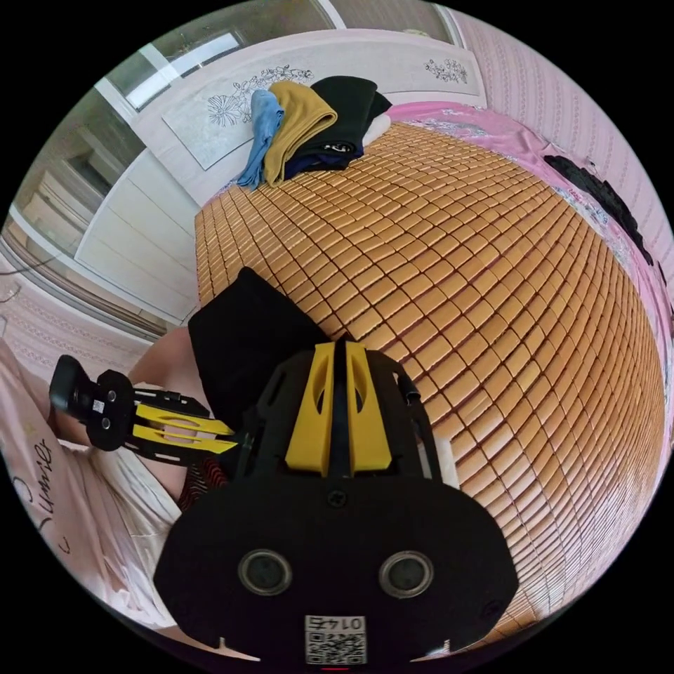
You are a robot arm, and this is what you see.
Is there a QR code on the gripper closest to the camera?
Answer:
Yes, there is.
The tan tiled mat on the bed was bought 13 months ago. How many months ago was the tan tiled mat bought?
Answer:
The tan tiled mat was bought 13 months ago.
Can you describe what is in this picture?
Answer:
A fisheye view shows black and yellow grippers working with dark fabric over a bed covered by a tan tiled mat, with a pile of folded clothes near the headboard.
Is the spot at pixel column 186, row 252 nearer to the point the photo was taken from than the point located at column 239, row 330?
Answer:
no
